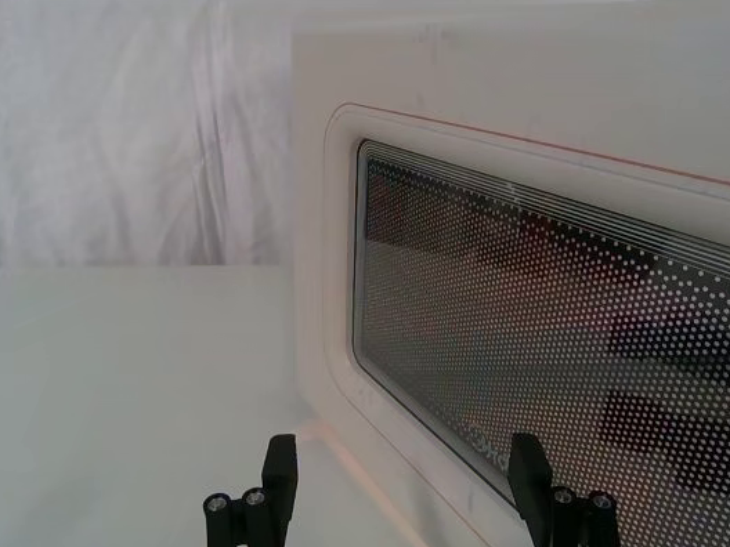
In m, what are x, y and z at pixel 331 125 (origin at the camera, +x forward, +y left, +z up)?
(0.272, 0.017, 0.074)

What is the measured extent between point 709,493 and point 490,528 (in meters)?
0.093

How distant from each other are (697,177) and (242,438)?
316 mm

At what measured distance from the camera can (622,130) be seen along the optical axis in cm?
13.8

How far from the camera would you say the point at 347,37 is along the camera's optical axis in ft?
0.803

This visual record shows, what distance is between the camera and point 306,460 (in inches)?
13.65

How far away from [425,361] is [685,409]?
0.116 m

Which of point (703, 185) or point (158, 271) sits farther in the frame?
point (158, 271)

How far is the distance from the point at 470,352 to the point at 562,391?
4.3 centimetres

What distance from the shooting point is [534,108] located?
0.160m

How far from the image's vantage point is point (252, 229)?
69.9 cm

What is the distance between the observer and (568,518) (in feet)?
0.493

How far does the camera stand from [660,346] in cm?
16.2

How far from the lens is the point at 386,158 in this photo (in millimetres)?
241

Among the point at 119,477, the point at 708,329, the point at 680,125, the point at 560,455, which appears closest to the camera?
the point at 680,125

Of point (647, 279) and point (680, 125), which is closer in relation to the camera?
point (680, 125)

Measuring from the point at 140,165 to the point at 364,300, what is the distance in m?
0.475

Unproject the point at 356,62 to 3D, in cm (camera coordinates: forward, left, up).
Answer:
(24.2, 0.4, 9.4)

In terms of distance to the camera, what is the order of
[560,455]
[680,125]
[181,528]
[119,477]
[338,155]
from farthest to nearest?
[119,477] → [181,528] → [338,155] → [560,455] → [680,125]

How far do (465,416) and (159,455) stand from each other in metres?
0.214

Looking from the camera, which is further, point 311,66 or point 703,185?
point 311,66

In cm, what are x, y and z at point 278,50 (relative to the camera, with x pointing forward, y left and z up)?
(62.2, 9.9, 25.6)

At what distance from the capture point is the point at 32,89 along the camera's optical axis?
61.6 centimetres
